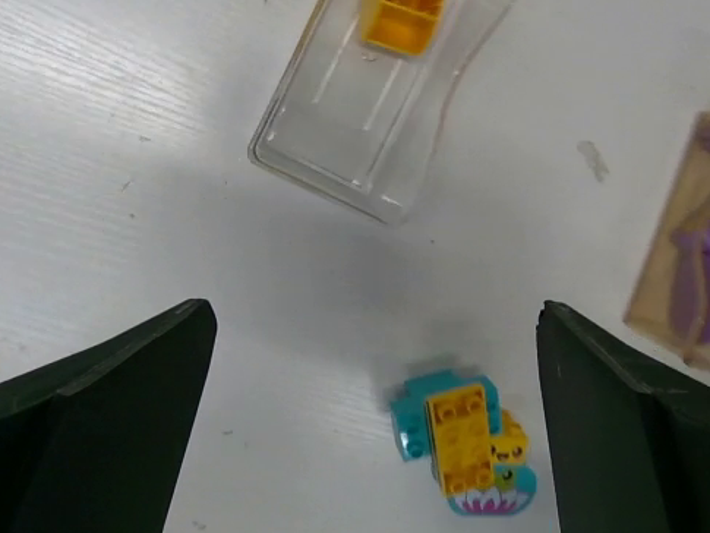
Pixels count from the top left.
nearer the camera? the surface at (445,287) or the surface at (9,226)
Answer: The surface at (9,226)
Looking at this photo, what's the depth of the surface at (415,242)? No need to be exact.
Answer: Approx. 35 centimeters
Between the surface at (467,283) and the surface at (97,432), what's the distance? No need to be exact.
Answer: Approx. 29 centimeters
For this image, determine the depth of the surface at (467,283). No need to be exact.
Answer: Approx. 36 centimeters
depth from camera for the surface at (201,235)
No need to be exact.
Answer: Approx. 32 centimeters
Camera-to-surface at (185,330) range? No need to be exact.
Answer: Approx. 13 centimeters
